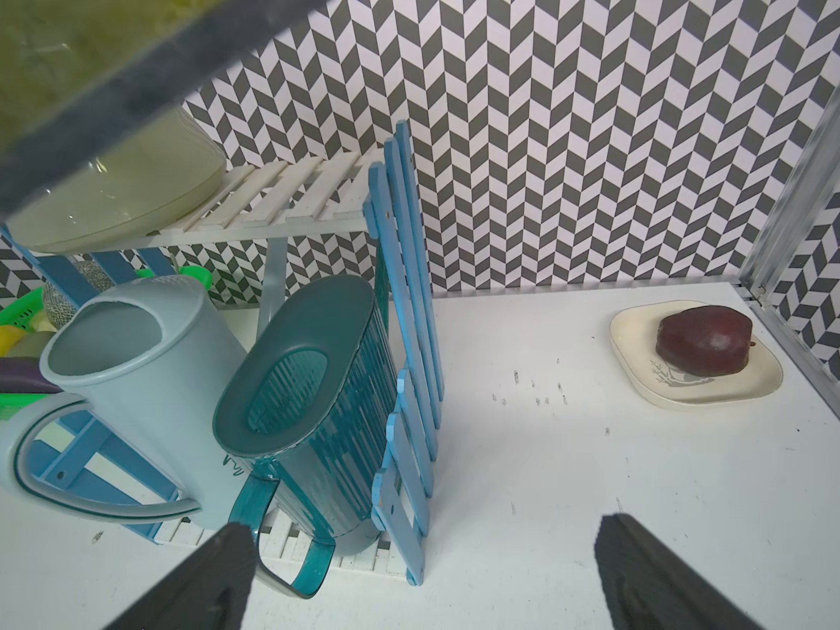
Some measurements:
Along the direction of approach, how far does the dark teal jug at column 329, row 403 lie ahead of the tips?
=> 11 centimetres
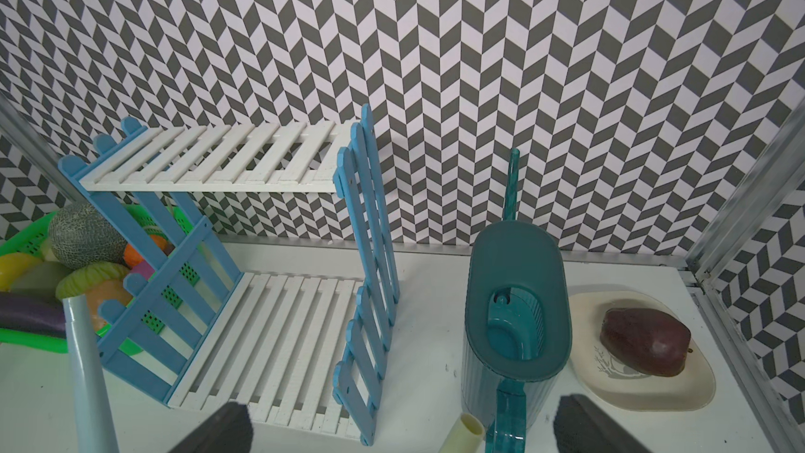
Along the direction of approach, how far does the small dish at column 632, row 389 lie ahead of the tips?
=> 19 centimetres
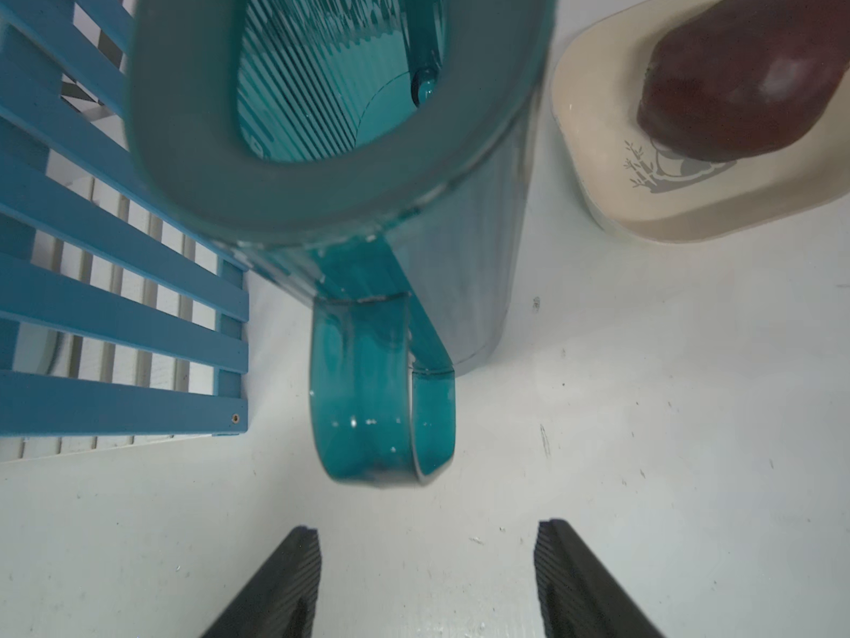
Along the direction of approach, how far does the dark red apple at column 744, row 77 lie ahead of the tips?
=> 15 centimetres
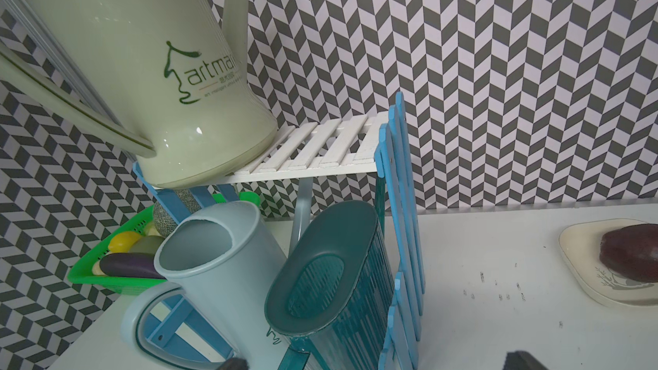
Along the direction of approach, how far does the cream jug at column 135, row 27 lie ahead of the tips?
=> 13 centimetres
